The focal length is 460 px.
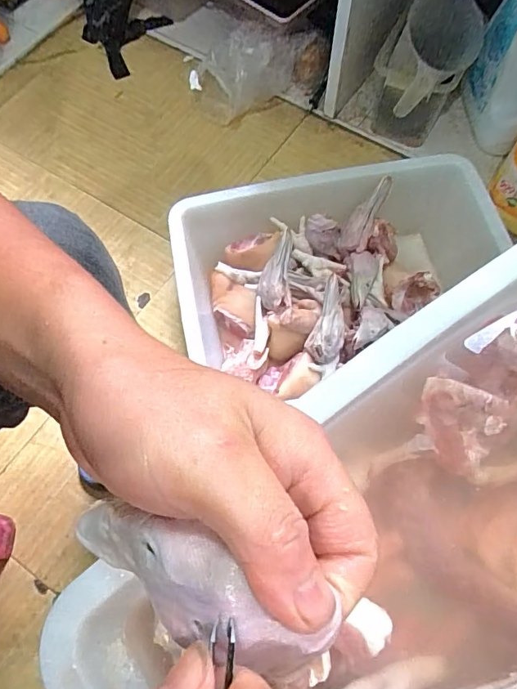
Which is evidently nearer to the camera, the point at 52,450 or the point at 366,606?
the point at 366,606

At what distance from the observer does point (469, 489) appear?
34.2 centimetres

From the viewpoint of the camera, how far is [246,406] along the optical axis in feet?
0.452

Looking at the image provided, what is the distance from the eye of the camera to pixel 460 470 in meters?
0.344

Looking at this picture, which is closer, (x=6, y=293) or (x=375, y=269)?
(x=6, y=293)

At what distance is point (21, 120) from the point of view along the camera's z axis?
3.240 ft

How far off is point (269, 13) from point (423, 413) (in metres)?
0.753

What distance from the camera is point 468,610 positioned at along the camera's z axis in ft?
1.051

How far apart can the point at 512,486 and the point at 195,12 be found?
37.41 inches

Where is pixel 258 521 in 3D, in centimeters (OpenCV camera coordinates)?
(0.0, 4.8, 12.1)

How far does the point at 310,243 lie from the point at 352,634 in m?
0.617

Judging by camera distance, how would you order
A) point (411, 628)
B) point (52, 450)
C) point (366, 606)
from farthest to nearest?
point (52, 450) → point (411, 628) → point (366, 606)

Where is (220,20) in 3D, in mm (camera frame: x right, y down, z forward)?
(-69, -571, 888)

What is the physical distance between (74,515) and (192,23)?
0.909 meters

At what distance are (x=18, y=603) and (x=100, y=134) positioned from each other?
2.789 feet

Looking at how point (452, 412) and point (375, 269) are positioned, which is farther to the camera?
point (375, 269)

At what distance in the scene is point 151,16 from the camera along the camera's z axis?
3.151 feet

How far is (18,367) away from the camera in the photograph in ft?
0.590

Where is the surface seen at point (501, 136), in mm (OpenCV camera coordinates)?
(401, -338, 810)

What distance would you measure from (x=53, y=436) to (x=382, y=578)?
1.993ft

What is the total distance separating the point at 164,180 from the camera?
94.1 cm

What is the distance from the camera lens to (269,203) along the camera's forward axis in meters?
0.758

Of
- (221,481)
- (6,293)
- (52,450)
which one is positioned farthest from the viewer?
(52,450)
